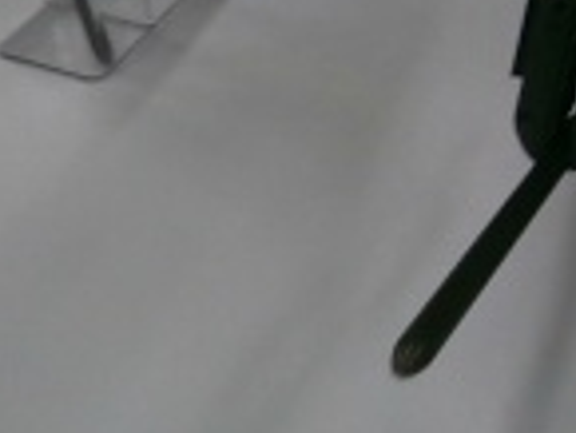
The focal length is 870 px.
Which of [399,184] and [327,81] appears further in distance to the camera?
[327,81]

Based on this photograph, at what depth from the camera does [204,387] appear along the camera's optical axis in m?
0.254

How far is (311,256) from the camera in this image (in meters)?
0.292

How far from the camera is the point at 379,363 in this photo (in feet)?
0.857

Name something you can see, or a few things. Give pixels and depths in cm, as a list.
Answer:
- stick (474, 276): 17.6 cm

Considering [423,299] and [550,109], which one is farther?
[423,299]

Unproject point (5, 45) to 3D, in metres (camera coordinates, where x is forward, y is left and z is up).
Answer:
(0.368, 0.121, 0.073)

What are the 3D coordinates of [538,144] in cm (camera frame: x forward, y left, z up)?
(22.0, -6.1, 1.7)

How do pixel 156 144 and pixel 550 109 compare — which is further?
pixel 156 144

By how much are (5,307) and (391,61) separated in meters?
0.189

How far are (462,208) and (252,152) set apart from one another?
80 mm

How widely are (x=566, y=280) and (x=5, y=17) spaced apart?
9.54 inches

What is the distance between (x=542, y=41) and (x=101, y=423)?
0.512 feet

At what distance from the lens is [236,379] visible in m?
0.257

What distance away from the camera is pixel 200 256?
0.292 m

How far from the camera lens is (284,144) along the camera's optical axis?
0.333 m

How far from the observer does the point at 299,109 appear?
0.348 meters

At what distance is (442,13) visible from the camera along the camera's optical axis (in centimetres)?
39.5
